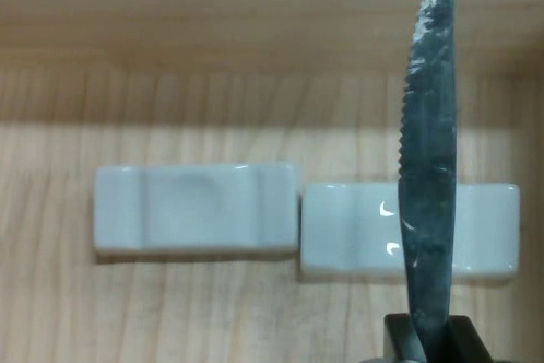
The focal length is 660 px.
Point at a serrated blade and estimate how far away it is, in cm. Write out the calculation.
Position in the image: (429, 127)
Opposite edges: (401, 167), (455, 169)
Size in the image = √((455 − 401)² + (169 − 167)²) = 54 px
Physical size ≈ 1.3 cm
Distance = focal length × physical size / size in the image = 660 × 1.3 / 54 = 15.9 cm
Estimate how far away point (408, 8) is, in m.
0.304
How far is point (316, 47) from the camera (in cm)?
34.0
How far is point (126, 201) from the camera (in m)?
0.341
